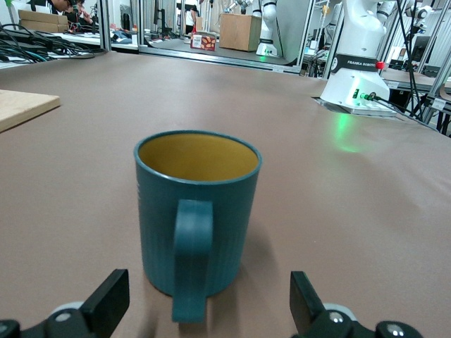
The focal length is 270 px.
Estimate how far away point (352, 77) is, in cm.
75.5
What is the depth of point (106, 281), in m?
0.132
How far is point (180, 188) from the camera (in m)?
0.138
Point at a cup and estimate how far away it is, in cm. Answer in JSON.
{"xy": [201, 260], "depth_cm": 12.8}
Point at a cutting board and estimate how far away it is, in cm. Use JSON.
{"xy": [19, 107], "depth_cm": 42.9}
